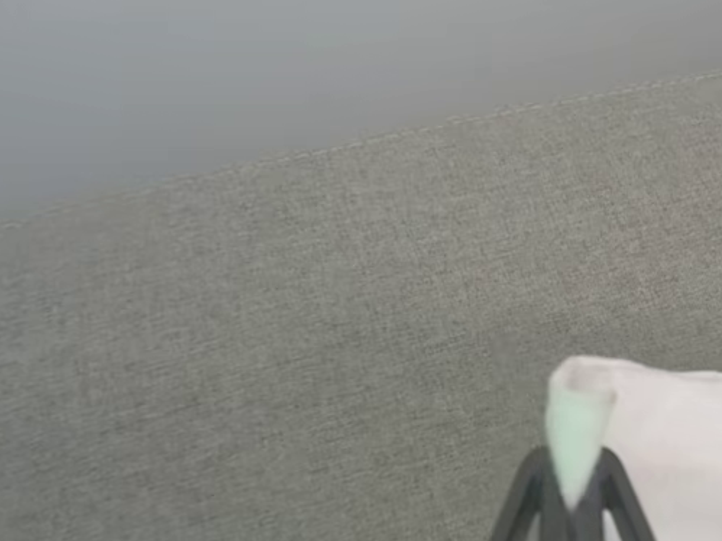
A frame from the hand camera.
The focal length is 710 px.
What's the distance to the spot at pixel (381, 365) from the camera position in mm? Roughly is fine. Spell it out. Two hundred thirty-two millimetres.
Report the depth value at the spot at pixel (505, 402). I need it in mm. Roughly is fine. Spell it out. Two hundred nineteen millimetres.
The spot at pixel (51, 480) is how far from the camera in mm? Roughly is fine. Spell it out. Two hundred thirty-three millimetres.
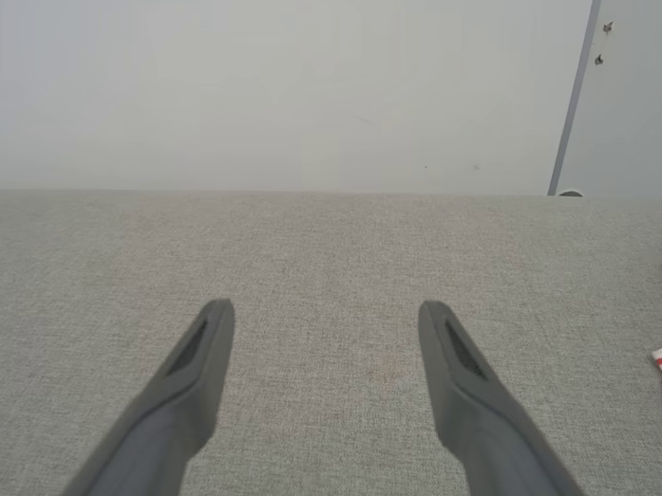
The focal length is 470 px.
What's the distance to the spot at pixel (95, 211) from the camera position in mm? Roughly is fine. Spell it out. Four hundred seventeen millimetres.
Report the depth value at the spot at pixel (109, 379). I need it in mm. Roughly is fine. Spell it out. Two hundred forty-three millimetres.
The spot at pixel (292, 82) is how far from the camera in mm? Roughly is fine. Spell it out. Five hundred eighty-one millimetres.
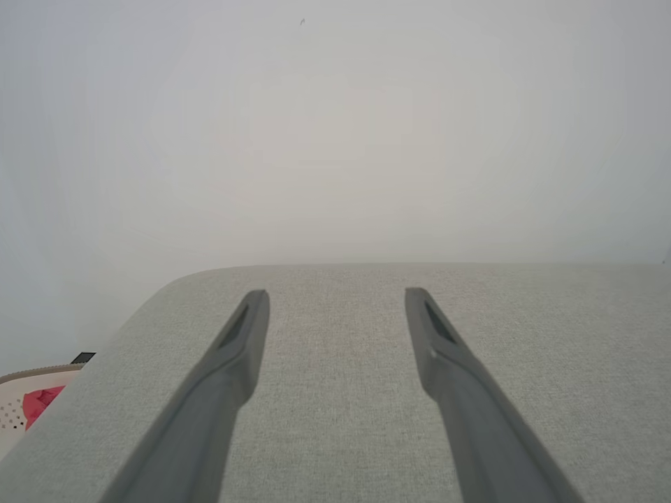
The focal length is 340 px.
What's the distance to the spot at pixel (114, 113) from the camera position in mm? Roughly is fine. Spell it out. Five hundred ninety-two millimetres.
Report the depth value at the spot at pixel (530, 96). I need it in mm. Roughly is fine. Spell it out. Five hundred sixty millimetres.
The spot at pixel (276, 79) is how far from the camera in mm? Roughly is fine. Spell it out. Five hundred fifty-five millimetres.
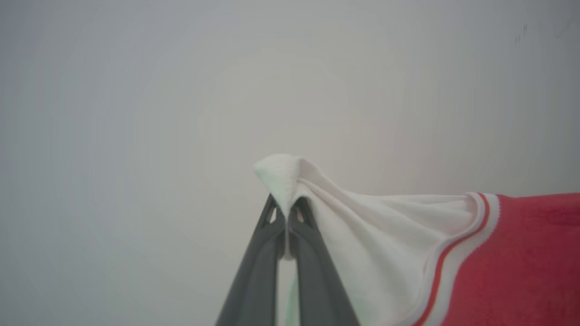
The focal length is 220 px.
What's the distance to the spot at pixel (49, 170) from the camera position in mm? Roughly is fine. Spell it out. Three hundred twenty-six millimetres.
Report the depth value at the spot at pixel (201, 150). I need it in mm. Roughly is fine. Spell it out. Two hundred eighty-six millimetres.
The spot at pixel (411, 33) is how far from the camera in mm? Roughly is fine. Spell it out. Two hundred forty-nine millimetres.
